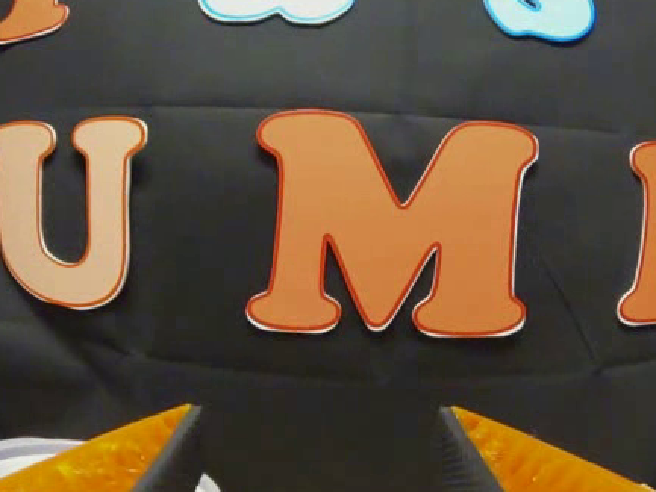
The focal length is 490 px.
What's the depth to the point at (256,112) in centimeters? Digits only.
46.2
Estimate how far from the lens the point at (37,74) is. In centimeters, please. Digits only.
46.9
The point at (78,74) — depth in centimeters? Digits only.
46.9
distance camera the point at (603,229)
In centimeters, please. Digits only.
45.9
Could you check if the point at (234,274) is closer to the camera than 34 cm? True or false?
false
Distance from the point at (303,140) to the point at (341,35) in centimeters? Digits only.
13.8
